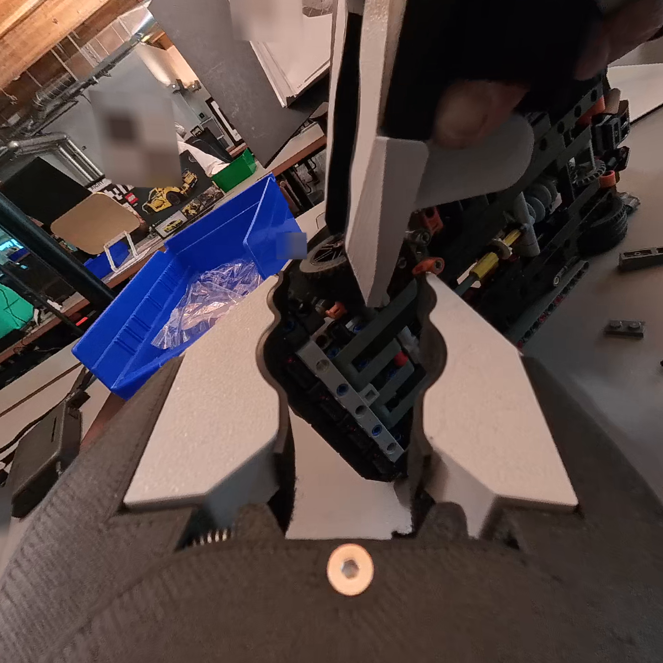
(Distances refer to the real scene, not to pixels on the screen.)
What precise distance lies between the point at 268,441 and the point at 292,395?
83 millimetres

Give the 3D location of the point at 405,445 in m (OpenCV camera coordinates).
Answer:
(0.039, 0.058, 0.191)

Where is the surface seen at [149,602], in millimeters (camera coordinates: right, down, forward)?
(-23, 34, 49)

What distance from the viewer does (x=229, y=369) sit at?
90 mm

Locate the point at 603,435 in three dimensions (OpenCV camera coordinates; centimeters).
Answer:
(5.3, 2.0, 7.0)

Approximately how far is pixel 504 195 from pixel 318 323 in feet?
0.381

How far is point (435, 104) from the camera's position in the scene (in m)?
0.091

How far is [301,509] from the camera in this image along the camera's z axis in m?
0.224

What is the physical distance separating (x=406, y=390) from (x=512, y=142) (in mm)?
117

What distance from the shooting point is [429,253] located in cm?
16.7

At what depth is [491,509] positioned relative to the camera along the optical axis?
62 mm

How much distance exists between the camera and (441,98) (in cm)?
9.3

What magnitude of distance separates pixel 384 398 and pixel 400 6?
0.465 ft

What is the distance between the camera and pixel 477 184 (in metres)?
0.118

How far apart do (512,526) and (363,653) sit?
2.9 cm

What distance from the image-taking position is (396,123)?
9.3 centimetres

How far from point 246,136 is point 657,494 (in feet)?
1.316

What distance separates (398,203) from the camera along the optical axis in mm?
110
